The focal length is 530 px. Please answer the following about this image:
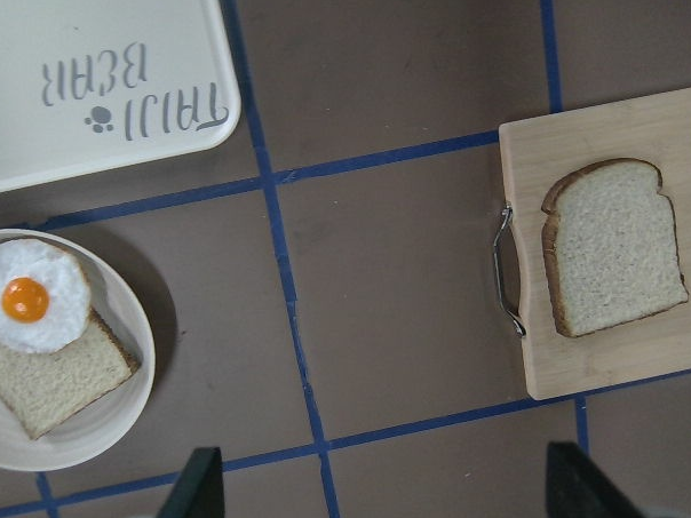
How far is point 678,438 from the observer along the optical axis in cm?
49.6

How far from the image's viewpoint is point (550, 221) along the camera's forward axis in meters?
0.42

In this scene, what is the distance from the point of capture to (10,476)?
459 mm

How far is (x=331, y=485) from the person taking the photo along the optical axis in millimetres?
481

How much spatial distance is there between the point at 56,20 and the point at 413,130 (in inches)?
10.90

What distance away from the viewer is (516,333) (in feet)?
1.52

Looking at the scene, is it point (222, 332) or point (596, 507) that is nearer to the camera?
point (596, 507)

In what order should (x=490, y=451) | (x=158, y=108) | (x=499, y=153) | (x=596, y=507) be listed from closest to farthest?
(x=596, y=507)
(x=158, y=108)
(x=499, y=153)
(x=490, y=451)

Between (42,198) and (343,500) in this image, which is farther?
(343,500)

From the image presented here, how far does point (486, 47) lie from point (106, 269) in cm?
33.8

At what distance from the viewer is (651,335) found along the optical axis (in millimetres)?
455

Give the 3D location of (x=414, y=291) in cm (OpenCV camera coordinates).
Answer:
(5.9, 2.7, 44.8)

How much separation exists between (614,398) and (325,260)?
0.30m

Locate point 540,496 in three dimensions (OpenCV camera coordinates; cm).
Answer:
(18.5, 22.6, 49.9)

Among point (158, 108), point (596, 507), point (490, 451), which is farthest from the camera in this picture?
point (490, 451)

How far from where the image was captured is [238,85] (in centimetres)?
40.4

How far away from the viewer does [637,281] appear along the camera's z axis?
16.95 inches

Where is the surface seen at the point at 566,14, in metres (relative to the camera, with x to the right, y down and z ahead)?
(0.172, -0.190, 0.410)

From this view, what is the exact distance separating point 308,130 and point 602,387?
33.5 cm

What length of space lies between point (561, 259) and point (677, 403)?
20.2 cm

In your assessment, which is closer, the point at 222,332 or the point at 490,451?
the point at 222,332

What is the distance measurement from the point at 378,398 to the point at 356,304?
8.9 centimetres

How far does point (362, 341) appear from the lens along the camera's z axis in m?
0.45
